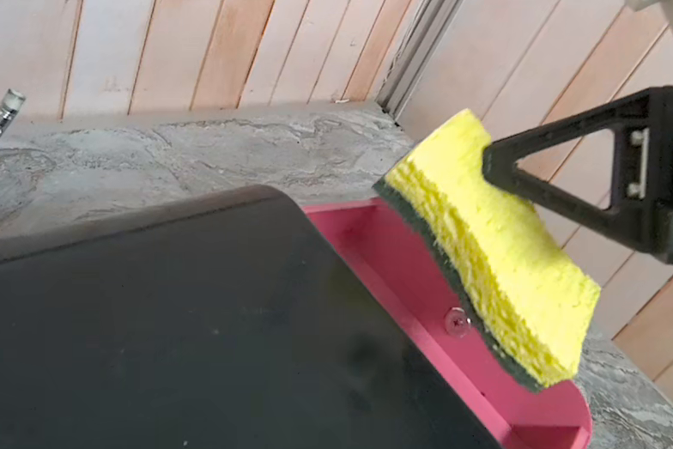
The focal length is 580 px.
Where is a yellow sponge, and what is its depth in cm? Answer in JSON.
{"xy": [506, 263], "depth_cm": 24.2}
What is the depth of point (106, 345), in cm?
15.7
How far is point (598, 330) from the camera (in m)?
0.664
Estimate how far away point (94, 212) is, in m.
0.429
